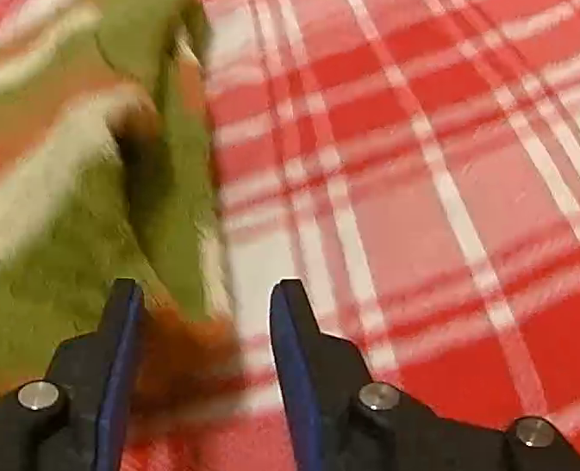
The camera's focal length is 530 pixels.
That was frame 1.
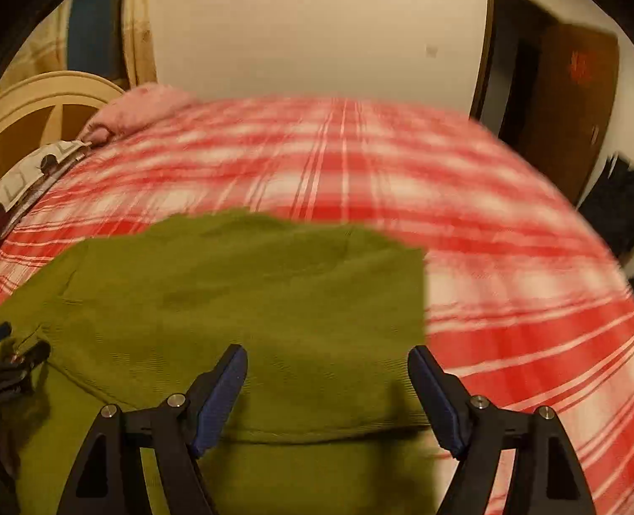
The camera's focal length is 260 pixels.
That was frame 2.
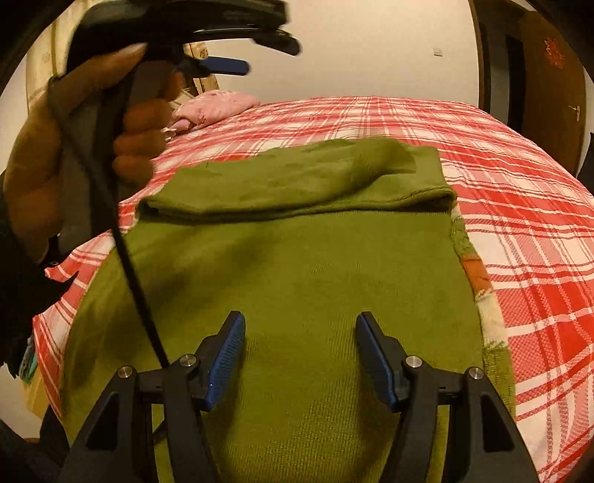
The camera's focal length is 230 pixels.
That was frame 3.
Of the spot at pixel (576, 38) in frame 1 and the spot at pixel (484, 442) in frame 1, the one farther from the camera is the spot at pixel (576, 38) in frame 1.
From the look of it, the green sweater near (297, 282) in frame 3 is 155 millimeters from the camera.
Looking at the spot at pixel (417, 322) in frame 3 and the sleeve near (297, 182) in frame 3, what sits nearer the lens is the spot at pixel (417, 322) in frame 3.
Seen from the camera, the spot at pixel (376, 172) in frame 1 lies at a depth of 198 millimeters.
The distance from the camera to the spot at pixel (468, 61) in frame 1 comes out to 219 millimeters.
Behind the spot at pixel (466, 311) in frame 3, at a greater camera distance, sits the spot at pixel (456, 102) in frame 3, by 736 millimeters.
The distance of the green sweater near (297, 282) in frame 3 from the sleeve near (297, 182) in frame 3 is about 139 millimeters.
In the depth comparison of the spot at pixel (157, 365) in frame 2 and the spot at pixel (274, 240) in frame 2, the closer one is the spot at pixel (157, 365) in frame 2.
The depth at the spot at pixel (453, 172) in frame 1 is 188 millimeters.
